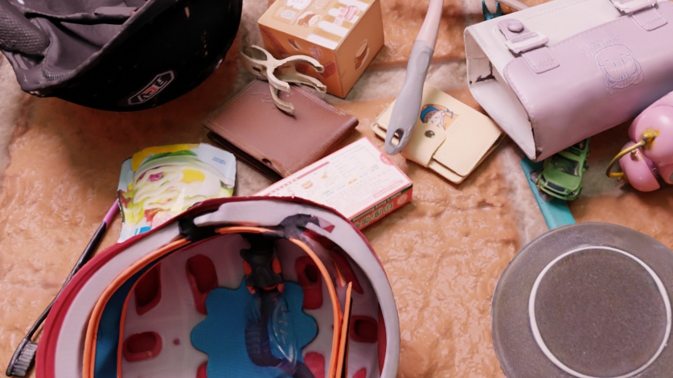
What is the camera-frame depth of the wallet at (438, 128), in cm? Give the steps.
Edge pixels: (388, 105), (484, 159)
Real size parallel to the image plane ≈ 11.0 cm
Apparent size = √((484 − 388)² + (159 − 105)²) = 110 px
Focal length ≈ 740 px
Depth = focal length × real size / apparent size = 740 × 11.0 / 110 = 74.0 cm
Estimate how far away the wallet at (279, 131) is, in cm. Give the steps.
Edge pixels: (204, 125), (357, 120)
Real size parallel to the image plane ≈ 15.5 cm
Apparent size = √((357 − 204)² + (125 − 120)²) = 153 px
Depth = focal length × real size / apparent size = 740 × 15.5 / 153 = 75.0 cm
